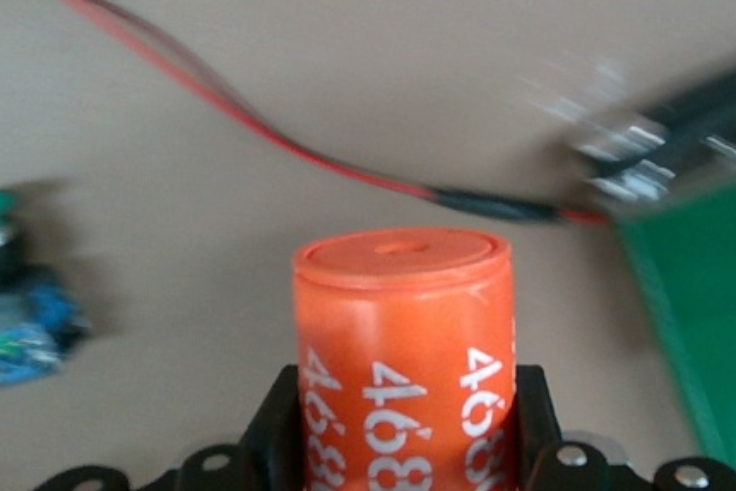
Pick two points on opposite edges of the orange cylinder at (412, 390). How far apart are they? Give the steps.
True size ≈ 4.3 cm
Endpoints: (302, 393), (514, 388)
Size in pixels = √((514 − 302)² + (393 − 388)²) = 212 px
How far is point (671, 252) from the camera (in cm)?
23.4
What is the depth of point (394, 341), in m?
0.122
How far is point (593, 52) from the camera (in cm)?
28.4
